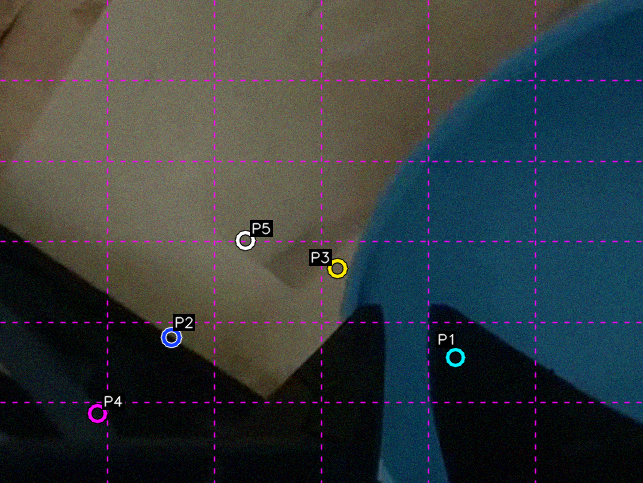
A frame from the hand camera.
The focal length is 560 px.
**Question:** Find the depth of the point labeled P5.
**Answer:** Roughly 174 mm from the viewpoint.

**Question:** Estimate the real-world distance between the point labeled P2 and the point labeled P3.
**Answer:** I'd say 62 mm.

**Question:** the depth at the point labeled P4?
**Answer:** About 159 mm from the camera.

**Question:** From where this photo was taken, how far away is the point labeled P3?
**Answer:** It's roughly 177 mm from the lens.

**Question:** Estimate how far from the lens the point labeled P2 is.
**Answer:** Maybe 192 mm.

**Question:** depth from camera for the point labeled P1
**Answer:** 81 mm, roughly.

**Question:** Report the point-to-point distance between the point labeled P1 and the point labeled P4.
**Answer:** About 117 mm.

